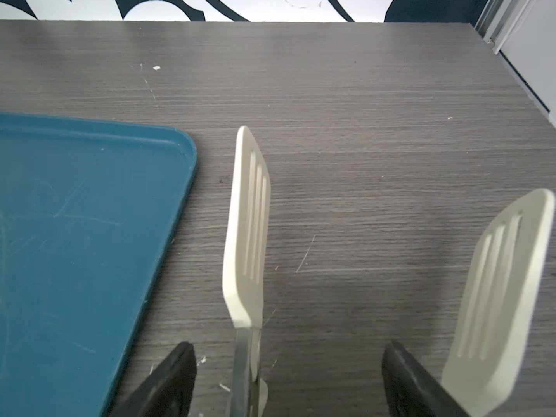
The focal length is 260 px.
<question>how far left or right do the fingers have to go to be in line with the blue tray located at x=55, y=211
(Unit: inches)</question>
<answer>Close to 6.3 in left.</answer>
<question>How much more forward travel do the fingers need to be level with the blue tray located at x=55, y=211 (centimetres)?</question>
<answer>I'd say 9.9 cm.</answer>
